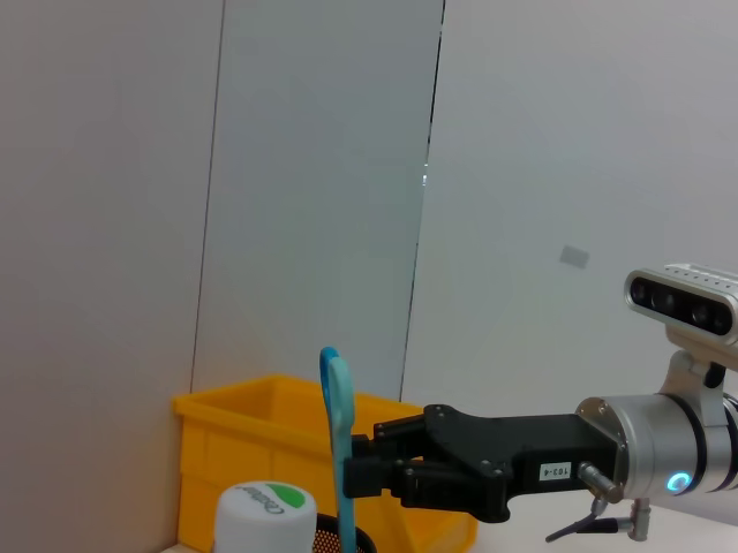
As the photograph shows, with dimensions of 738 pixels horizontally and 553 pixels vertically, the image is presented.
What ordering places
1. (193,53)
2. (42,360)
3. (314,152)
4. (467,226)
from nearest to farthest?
(42,360)
(193,53)
(314,152)
(467,226)

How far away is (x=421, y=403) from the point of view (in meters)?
0.907

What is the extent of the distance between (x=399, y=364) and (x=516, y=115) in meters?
0.342

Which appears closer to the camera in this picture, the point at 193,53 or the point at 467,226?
the point at 193,53

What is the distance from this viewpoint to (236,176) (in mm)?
579

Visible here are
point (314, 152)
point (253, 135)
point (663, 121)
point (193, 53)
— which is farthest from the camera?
point (663, 121)

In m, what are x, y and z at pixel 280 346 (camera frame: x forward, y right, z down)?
(0.666, -0.076, 0.064)

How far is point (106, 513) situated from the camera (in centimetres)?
50.1

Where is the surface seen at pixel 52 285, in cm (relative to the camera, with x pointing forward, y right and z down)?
(43.8, -19.1, 0.3)

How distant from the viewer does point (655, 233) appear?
0.786 metres

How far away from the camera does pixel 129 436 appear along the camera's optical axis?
512 mm

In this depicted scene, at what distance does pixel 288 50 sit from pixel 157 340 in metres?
0.280

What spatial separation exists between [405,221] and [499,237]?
0.384 ft

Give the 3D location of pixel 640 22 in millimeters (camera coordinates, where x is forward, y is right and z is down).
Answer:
(782, 308, -284)

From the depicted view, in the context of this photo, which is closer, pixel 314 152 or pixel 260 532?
pixel 260 532

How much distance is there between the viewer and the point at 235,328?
603mm

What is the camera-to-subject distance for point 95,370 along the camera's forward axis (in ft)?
1.563

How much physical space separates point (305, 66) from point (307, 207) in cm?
13.0

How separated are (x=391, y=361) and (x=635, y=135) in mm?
389

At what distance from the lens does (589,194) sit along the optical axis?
2.667 feet

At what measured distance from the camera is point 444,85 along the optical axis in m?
0.879

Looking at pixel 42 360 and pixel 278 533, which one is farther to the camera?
pixel 42 360

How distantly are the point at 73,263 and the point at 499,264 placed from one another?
54.0 cm
